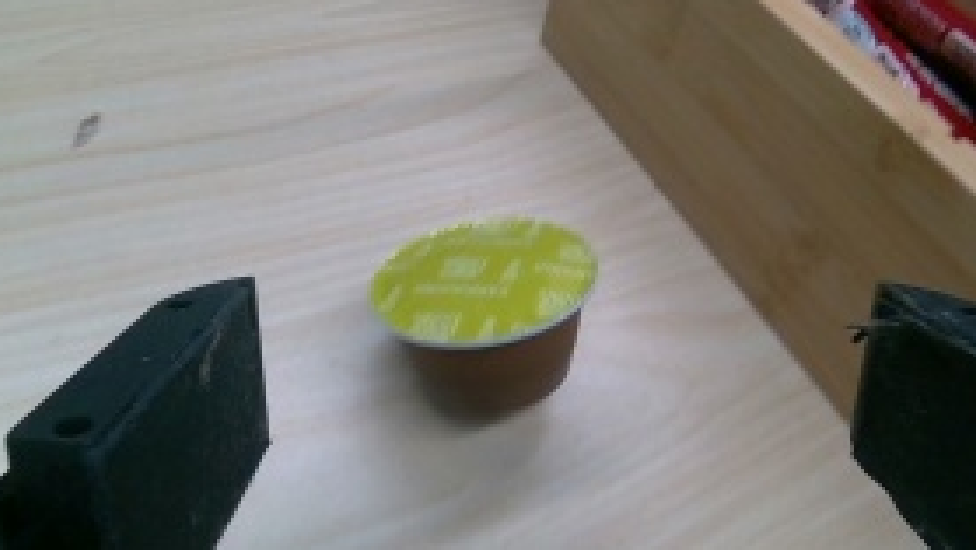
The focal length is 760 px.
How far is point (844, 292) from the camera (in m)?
0.195
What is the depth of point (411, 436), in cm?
18.7
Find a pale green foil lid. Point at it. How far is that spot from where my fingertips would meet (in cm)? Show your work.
Where the fingertips would meet: at (558, 334), depth ≈ 11.4 cm
Pale green foil lid: at (484, 282), depth ≈ 17.5 cm
Forward = object depth - fingertip depth = 17.5 - 11.4 = 6.1 cm
Right of the fingertips ≈ -1.2 cm
Down from the fingertips ≈ -0.8 cm
Distance = √(forward² + right² + down²) = √(6.1² + (-1.2)² + (-0.8)²) = 6.3 cm
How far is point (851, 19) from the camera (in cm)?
19.3
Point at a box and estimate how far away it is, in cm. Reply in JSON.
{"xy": [830, 190], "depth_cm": 19.1}
